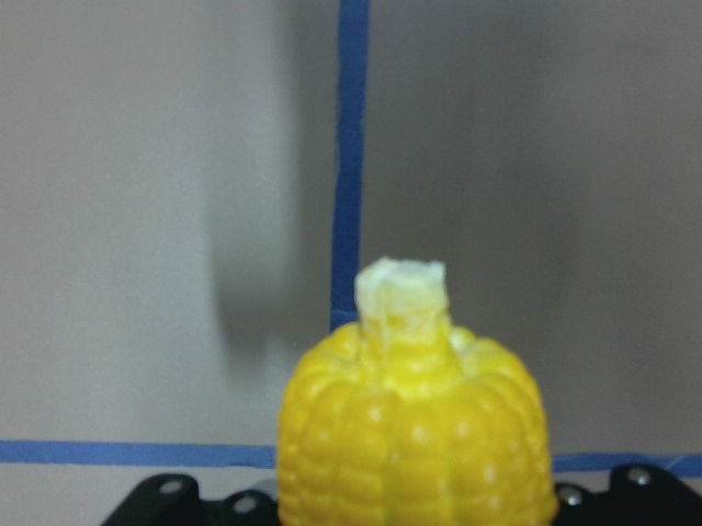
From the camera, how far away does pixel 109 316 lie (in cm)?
18.7

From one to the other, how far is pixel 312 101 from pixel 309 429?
4.52 inches

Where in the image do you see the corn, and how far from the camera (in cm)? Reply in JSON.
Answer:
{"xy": [414, 439], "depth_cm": 9.4}

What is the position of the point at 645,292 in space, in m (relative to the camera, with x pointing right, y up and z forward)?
(0.109, -0.010, 0.190)

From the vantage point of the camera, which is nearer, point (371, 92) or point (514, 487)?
point (514, 487)

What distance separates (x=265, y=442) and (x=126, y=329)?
68 millimetres

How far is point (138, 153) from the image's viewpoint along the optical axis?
0.176 meters

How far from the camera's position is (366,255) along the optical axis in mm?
185

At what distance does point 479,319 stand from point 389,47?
0.334 feet

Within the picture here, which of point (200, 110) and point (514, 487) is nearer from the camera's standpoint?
point (514, 487)

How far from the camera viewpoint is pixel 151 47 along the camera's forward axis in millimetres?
169

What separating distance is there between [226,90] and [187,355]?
9.7 cm

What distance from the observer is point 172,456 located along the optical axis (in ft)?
0.651

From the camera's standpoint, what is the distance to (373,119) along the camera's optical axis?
17.5 cm

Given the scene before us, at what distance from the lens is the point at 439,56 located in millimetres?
171

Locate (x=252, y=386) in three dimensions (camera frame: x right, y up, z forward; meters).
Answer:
(-0.038, -0.046, 0.193)

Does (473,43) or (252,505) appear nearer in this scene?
(252,505)

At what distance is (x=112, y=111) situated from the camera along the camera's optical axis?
17.3cm
